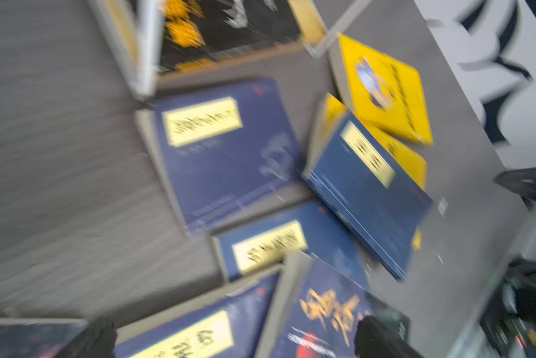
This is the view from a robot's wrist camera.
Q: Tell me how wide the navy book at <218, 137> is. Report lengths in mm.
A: Roughly 128 mm
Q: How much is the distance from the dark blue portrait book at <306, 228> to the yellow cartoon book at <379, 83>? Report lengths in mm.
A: Roughly 289 mm
